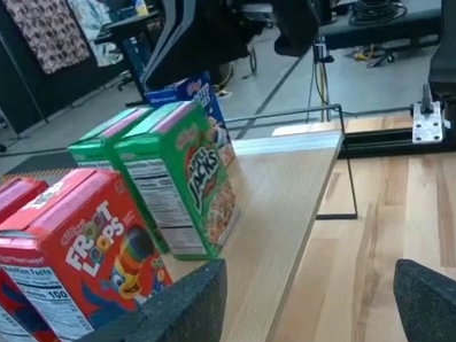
> To drag the red box at column 74, row 250 toward the middle of the image, which side of it do you hold, right or left?
Right.
> Turning the picture 90 degrees clockwise into portrait, which half would hold the red box at column 74, row 250, the bottom or top?
Top.
